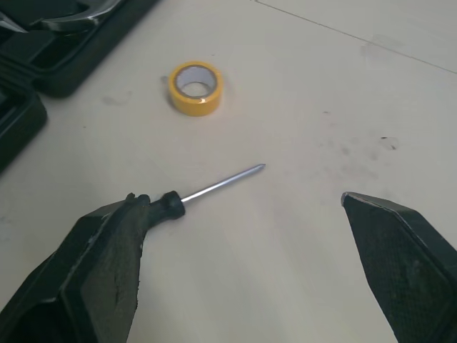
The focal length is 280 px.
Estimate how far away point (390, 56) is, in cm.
30.0
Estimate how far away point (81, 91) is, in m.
0.245
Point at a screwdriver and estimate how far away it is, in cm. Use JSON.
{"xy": [168, 207], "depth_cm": 19.6}
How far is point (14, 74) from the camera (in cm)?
21.8
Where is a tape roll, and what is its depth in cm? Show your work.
Pixel: (196, 85)
Edge pixels: (168, 88), (222, 88)
Span in pixels = 222 - 168 = 54 px
Actual span ≈ 4.5 cm
Depth = focal length × actual span / span in pixels = 280 × 4.5 / 54 = 23.3 cm
